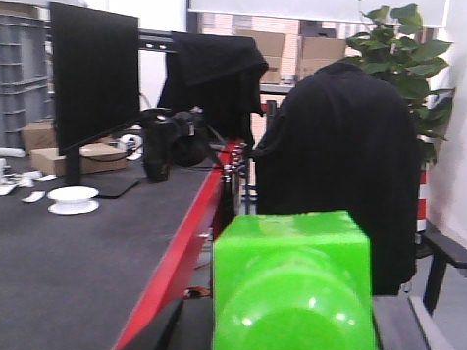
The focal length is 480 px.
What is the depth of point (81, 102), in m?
1.058
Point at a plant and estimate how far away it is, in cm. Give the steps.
Pixel: (394, 57)
Opposite edges: (367, 12), (448, 117)
Apparent span = √((448 - 367)² + (117 - 12)²) = 133 px
Actual span ≈ 80.6 cm
Depth = focal length × actual span / apparent span = 480 × 80.6 / 133 = 290.9 cm
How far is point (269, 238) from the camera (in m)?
0.096
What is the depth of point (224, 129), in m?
2.057
